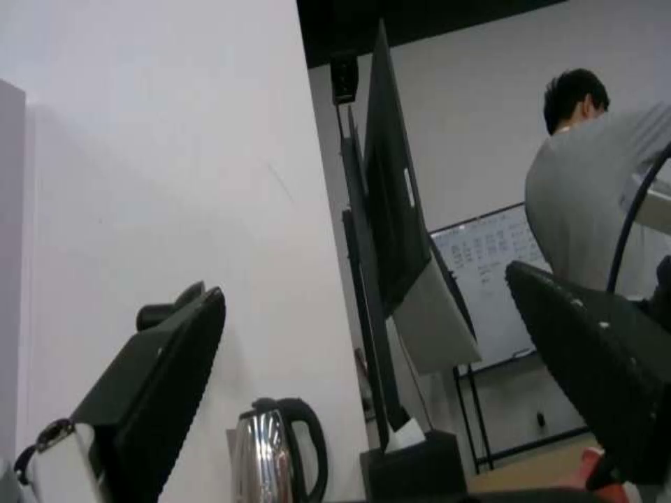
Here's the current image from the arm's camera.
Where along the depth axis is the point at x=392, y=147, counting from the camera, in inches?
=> About 37.2 inches from the camera.
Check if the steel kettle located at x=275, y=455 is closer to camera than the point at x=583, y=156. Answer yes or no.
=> yes
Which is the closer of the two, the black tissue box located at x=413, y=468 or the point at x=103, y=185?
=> The black tissue box located at x=413, y=468 sits closer.
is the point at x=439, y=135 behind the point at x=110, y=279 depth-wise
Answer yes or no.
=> yes
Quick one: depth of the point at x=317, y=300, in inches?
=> About 34.9 inches.
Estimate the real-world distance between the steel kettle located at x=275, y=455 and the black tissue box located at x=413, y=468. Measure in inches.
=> My estimate is 11.3 inches.
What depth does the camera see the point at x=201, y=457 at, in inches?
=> It's about 32.4 inches away.
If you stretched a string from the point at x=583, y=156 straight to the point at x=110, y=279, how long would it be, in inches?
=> I get 59.7 inches.
